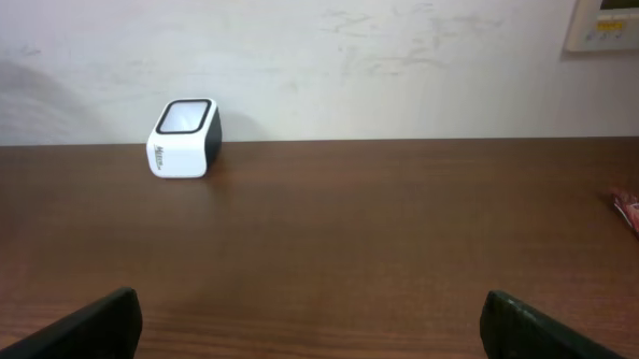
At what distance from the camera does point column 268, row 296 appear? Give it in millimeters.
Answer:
317 millimeters
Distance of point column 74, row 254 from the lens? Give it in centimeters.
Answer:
37.6 centimeters
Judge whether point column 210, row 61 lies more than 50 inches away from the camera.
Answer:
no
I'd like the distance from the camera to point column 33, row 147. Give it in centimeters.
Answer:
65.7 centimeters
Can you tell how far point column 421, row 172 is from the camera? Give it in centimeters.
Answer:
51.6 centimeters
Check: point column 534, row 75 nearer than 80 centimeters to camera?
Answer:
yes
